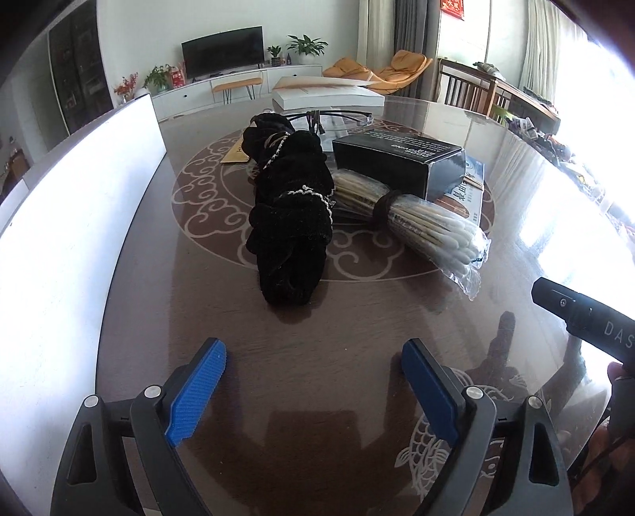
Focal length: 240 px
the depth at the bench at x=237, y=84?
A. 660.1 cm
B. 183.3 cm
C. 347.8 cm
B. 183.3 cm
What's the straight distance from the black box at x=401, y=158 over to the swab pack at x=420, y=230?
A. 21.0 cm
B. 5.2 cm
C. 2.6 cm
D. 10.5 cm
B. 5.2 cm
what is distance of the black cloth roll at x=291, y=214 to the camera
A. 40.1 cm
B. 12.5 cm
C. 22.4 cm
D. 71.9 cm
B. 12.5 cm
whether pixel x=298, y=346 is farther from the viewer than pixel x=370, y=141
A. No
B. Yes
A. No
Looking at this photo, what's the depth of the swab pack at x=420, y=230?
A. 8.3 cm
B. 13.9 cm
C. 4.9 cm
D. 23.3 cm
B. 13.9 cm
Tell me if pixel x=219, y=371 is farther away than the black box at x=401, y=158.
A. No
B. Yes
A. No
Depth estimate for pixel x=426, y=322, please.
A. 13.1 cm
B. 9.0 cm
A. 13.1 cm
